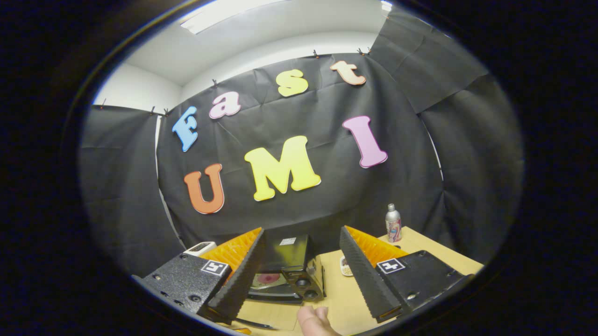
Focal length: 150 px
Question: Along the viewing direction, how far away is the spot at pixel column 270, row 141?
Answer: Around 29.6 inches.

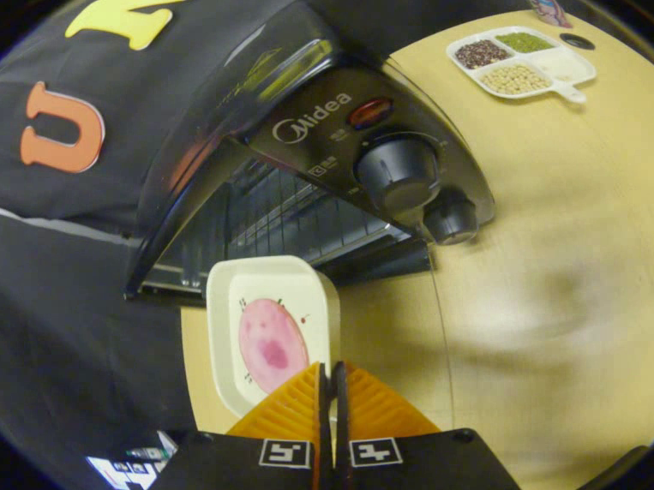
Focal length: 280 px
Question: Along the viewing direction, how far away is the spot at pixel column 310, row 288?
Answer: Around 6.7 inches.

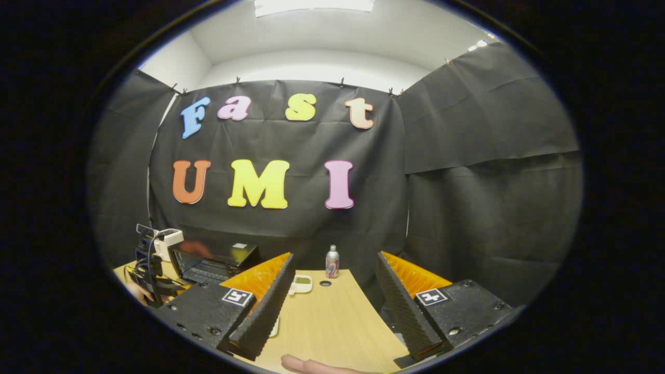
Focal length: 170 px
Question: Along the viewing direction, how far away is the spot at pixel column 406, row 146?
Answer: Around 38.0 inches.

